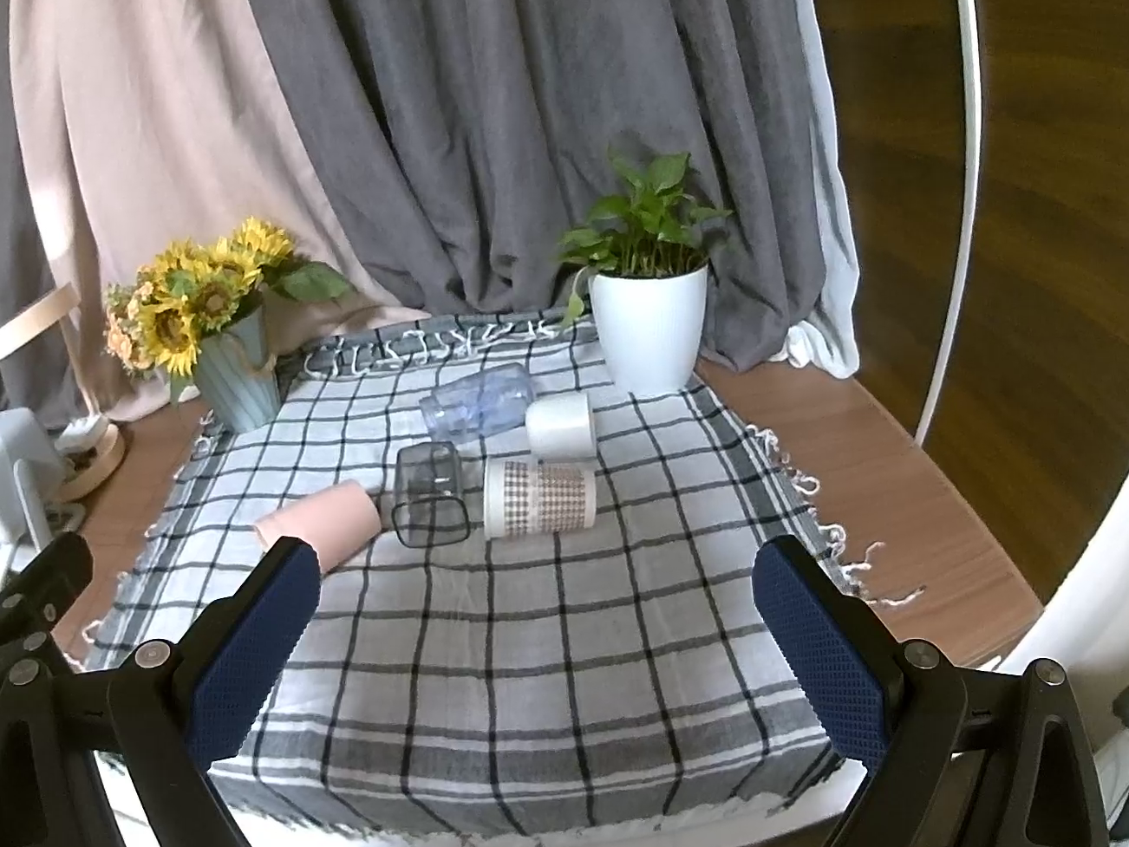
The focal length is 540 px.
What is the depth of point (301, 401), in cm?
71.6
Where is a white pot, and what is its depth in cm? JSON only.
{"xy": [649, 322], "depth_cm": 56.3}
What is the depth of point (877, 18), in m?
0.367
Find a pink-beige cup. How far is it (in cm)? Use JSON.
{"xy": [336, 517], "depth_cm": 43.6}
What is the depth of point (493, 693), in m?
0.330
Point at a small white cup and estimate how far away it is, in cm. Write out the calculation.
Pixel: (558, 420)
Edge pixels: (527, 432), (594, 423)
Size in pixels = sqrt((594 - 527)**2 + (432 - 423)**2) = 68 px
Physical size ~ 6.6 cm
Distance from the camera = focal length * physical size / size in pixels = 540 * 6.6 / 68 = 52.4 cm
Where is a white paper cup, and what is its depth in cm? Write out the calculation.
Pixel: (529, 498)
Edge pixels: (483, 499), (596, 499)
Size in pixels = 596 - 483 = 113 px
Physical size ~ 9.3 cm
Distance from the camera = focal length * physical size / size in pixels = 540 * 9.3 / 113 = 44.4 cm
